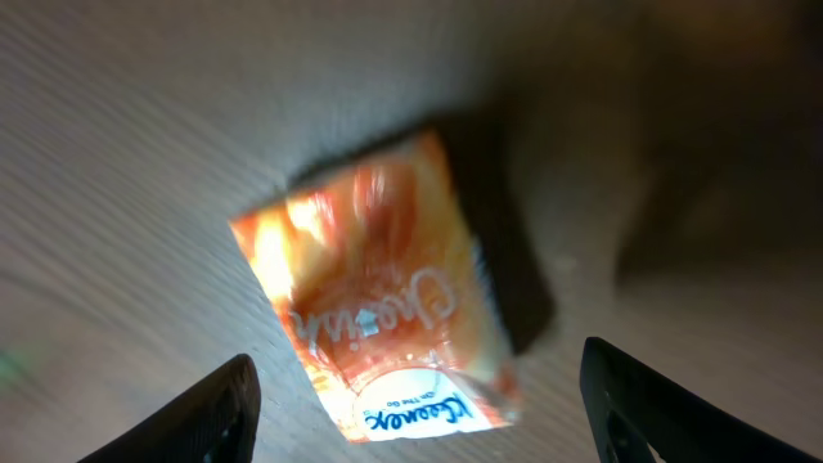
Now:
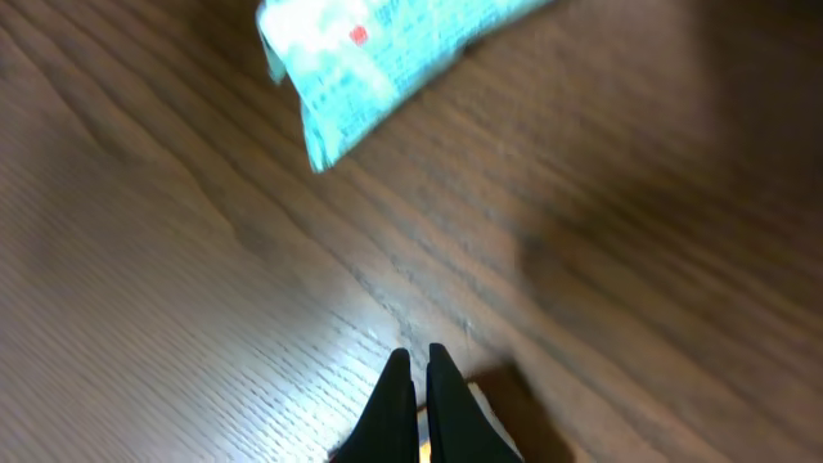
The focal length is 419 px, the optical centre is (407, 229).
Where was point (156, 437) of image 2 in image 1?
[174, 174]
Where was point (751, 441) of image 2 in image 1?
out of view
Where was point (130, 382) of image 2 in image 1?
[120, 101]
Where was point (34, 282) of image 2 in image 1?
out of view
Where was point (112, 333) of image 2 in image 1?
[74, 28]
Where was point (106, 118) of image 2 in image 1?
out of view
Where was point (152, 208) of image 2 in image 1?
out of view
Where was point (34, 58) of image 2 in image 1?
out of view
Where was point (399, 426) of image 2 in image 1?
on the gripper
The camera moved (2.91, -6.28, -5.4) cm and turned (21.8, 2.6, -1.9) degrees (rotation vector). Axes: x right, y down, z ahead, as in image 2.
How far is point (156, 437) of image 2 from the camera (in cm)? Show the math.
Match in image 1: (174, 174)
Lens distortion: small
Without the rotation = (174, 174) rotated by (-21.8, -2.6, 1.9) degrees = (143, 328)
Disparity in y = 328 − 437 = -109 px
Pixels from centre = 328 − 229 = 99 px
Depth = (focal length × move down − pixels from centre × move ahead) / disparity = (419 × (-6.28) − 99 × (-5.4)) / (-109) = (-2631.32 − (-534.6)) / (-109) = -2096.72 / (-109) = 19.2 cm
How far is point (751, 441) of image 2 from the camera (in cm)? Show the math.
Match in image 1: out of view, so can't triangulate
Estimated depth ≈ 13.7 cm
